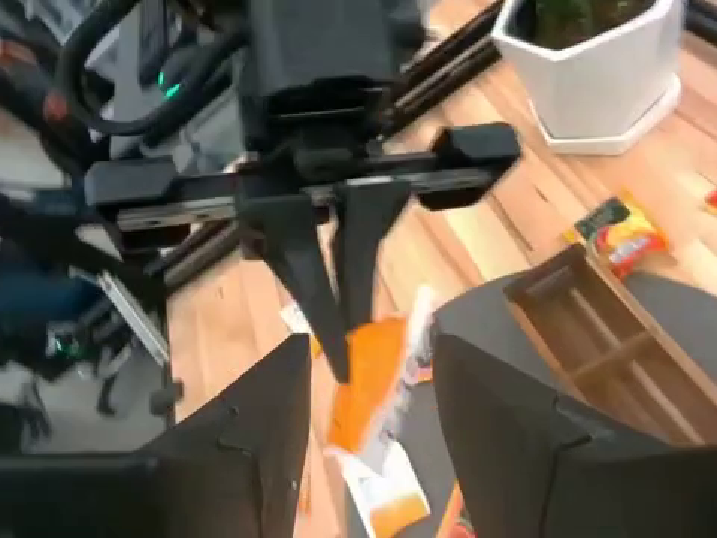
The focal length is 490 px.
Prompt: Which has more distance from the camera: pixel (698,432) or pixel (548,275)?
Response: Pixel (548,275)

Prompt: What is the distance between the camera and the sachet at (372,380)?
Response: 17.7 cm

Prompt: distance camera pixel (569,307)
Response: 42.6 cm

